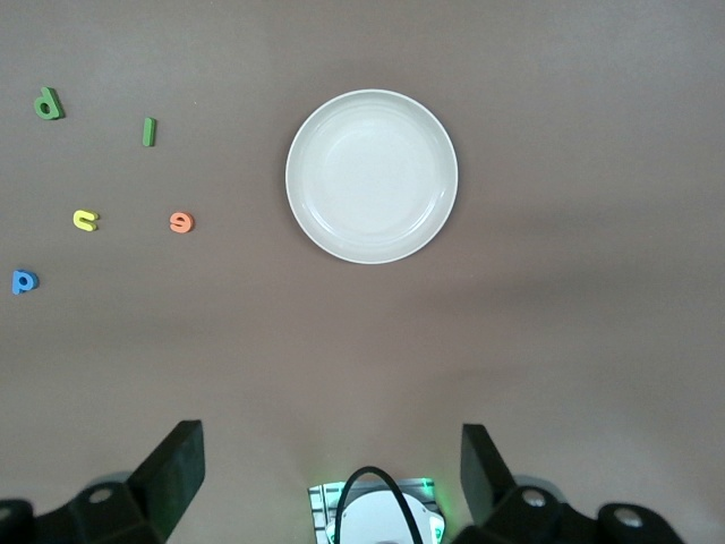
3D distance between point (273,117) and point (482,384) = 44.9 cm
farther one between point (579,311) and point (367,484) = point (367,484)
depth at point (536,232) = 54.9 cm
point (482,384) distance from viewpoint = 62.3 cm
